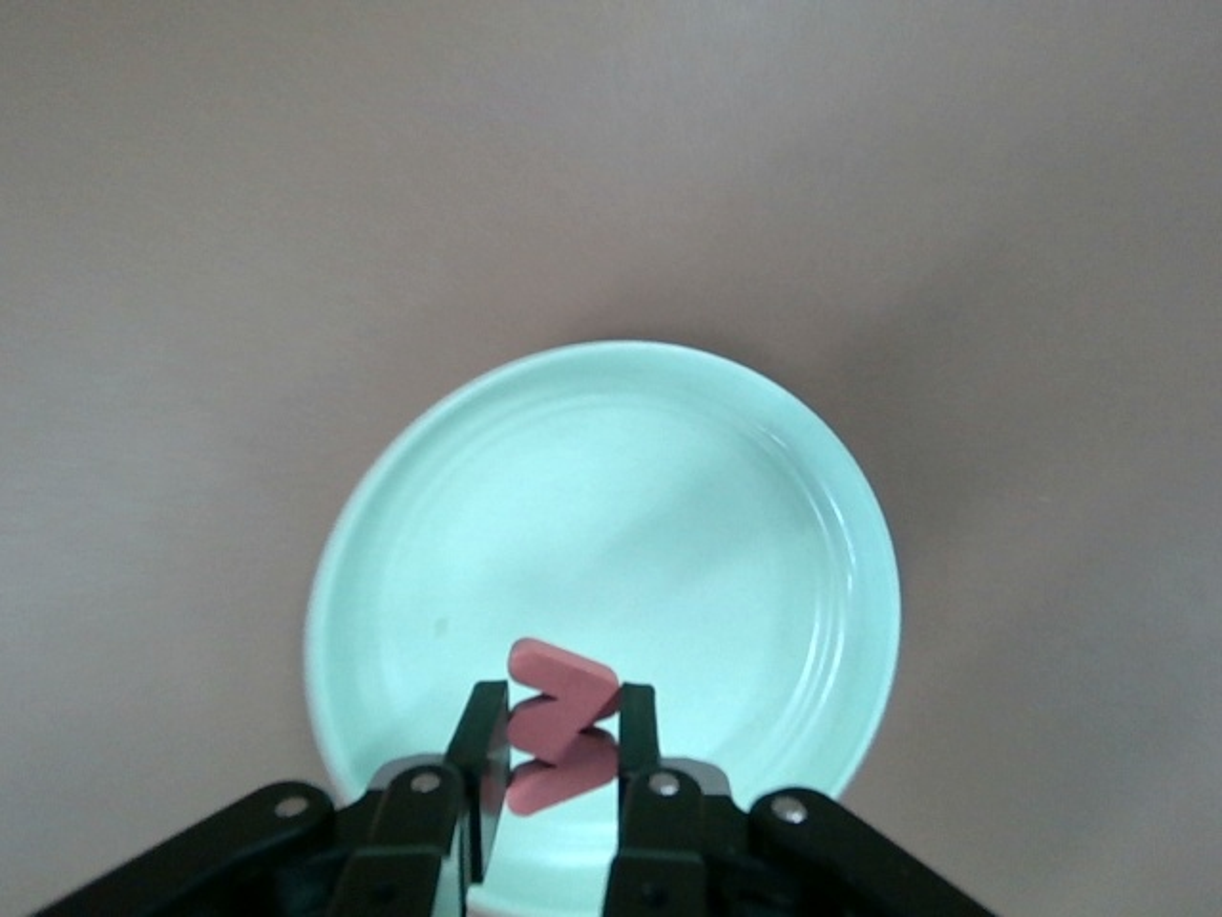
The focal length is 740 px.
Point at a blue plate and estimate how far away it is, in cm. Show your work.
Pixel: (634, 505)
Edges: (321, 566), (895, 577)
Size in pixels = √((895 − 321)² + (577 − 566)²) = 574 px
True size ≈ 19.1 cm
Distance from the camera = focal length × true size / size in pixels = 740 × 19.1 / 574 = 24.6 cm
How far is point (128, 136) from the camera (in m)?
0.224
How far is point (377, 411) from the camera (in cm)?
24.5
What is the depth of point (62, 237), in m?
0.223
